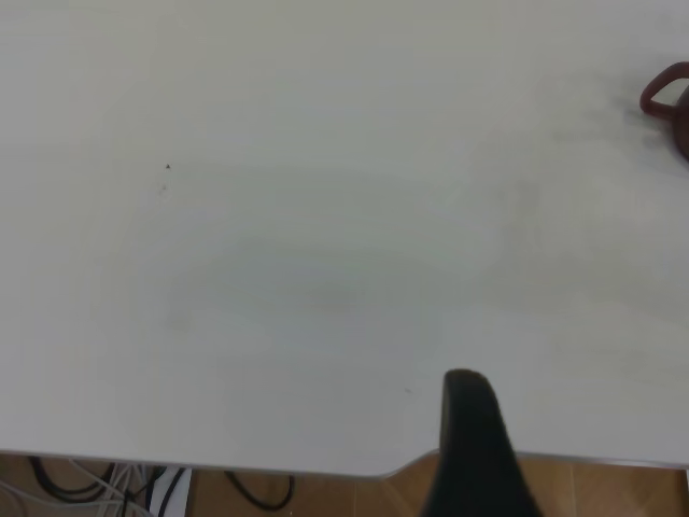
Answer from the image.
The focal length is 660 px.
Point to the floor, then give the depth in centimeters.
x=215, y=499, 120.4 centimeters
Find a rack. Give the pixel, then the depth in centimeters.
I don't see a rack.
